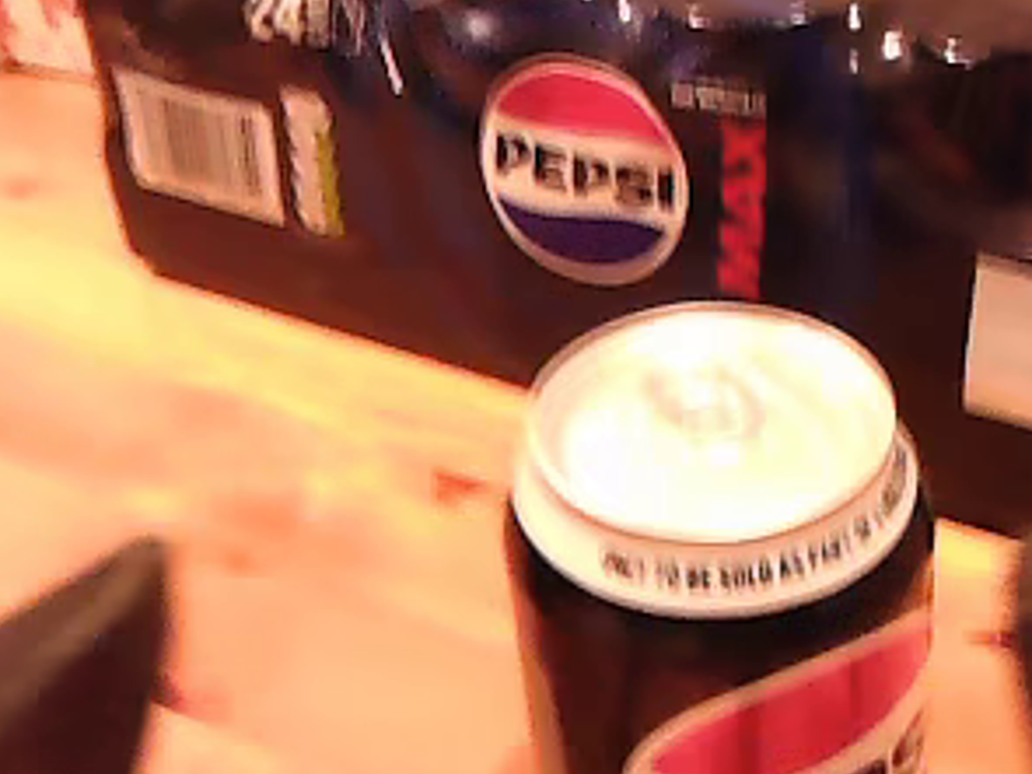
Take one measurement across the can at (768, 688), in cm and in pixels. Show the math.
True span ≈ 5.7 cm
Opposite edges: (526, 688), (921, 688)
Apparent span = 921 - 526 = 395 px
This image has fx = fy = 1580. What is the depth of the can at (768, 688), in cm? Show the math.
Depth = focal length × true span / apparent span = 1580 × 5.7 / 395 = 22.8 cm
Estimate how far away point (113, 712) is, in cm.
11.7
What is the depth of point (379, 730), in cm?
33.1
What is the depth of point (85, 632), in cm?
11.2
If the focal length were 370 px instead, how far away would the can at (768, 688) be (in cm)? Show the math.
Depth = focal length × true span / apparent span = 370 × 5.7 / 395 = 5.3 cm
